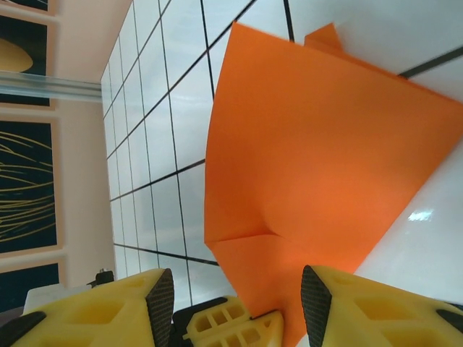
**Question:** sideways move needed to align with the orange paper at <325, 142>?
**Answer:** right: 4.8 centimetres

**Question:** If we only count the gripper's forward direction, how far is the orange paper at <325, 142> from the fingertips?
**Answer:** 7.6 centimetres

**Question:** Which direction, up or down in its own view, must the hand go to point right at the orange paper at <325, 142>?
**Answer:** up

